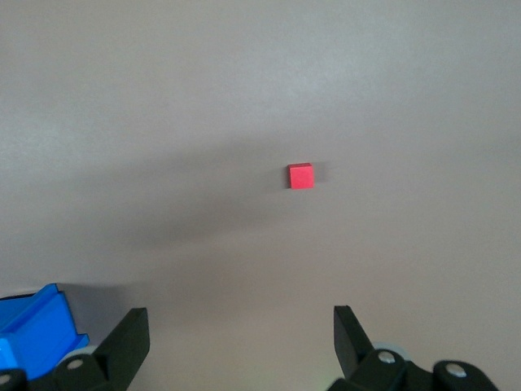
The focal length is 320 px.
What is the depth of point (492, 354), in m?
0.623
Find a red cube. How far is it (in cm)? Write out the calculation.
Location: (301, 173)
Endpoints: (300, 164), (302, 188)
Size in pixels = √((302 - 300)² + (188 - 164)²) = 24 px
True size ≈ 3.9 cm
Depth = focal length · true size / size in pixels = 320 · 3.9 / 24 = 52.0 cm
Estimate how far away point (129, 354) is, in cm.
12.8
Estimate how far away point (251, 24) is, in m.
0.471
